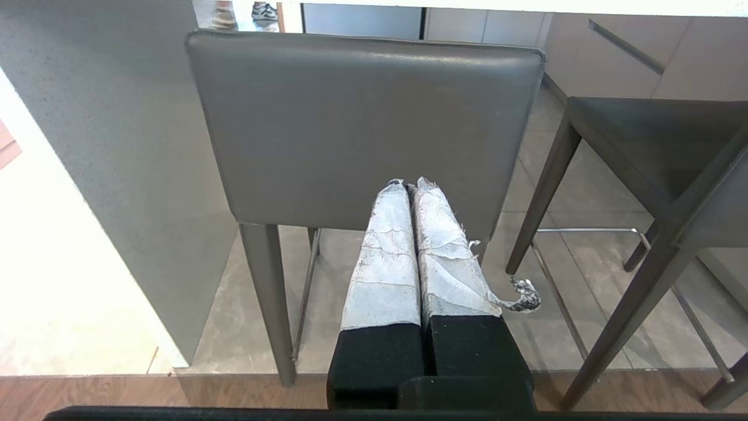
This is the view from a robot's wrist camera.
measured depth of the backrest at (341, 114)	40.5 centimeters
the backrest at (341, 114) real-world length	35.2 centimeters
